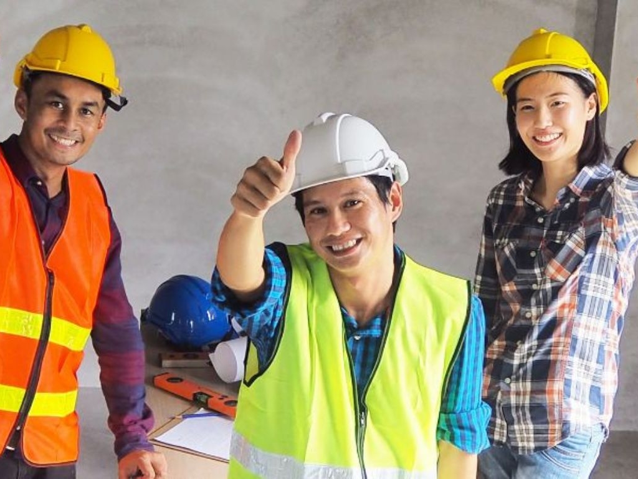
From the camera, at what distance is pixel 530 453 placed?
6.85 ft

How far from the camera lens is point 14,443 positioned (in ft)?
6.28

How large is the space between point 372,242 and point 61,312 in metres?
0.76

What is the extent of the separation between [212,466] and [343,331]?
2.86 feet

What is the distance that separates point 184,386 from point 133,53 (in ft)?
7.60

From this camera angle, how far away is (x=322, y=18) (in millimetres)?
4617

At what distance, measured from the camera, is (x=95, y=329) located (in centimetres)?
210

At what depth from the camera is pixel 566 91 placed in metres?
2.17

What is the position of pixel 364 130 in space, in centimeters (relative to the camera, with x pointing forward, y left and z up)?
(171, -9, 21)

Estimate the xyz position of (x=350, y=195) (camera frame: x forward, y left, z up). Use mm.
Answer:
(1654, -59, 82)

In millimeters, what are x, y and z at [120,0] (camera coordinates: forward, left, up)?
(4482, 1007, 1213)

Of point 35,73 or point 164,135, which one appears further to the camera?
point 164,135

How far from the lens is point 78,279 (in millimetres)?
1987

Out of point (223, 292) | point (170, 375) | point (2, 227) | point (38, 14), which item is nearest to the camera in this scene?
point (223, 292)

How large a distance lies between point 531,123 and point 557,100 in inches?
3.5

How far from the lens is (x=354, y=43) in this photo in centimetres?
465

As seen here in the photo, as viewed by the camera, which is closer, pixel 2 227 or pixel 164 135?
pixel 2 227

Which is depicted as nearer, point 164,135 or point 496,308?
point 496,308

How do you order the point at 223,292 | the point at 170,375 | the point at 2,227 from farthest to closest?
1. the point at 170,375
2. the point at 2,227
3. the point at 223,292

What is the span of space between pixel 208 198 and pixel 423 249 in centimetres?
123

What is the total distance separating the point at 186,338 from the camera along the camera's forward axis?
3083mm

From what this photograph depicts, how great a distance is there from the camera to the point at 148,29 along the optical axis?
14.8ft

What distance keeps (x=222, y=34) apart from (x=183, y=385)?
236 centimetres
